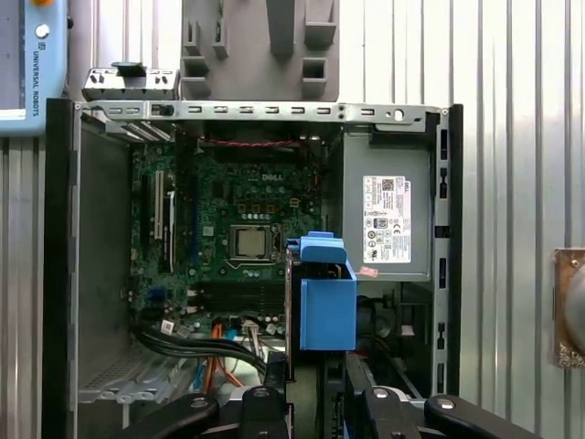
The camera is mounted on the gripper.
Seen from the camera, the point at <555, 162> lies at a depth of 48.1 centimeters.
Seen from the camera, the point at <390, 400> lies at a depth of 10.4 centimeters.
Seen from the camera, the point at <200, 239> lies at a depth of 46.1 centimeters.
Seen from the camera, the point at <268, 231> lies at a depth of 45.7 centimeters.
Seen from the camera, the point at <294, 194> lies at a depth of 46.2 centimeters.
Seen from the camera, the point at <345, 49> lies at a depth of 48.3 centimeters.
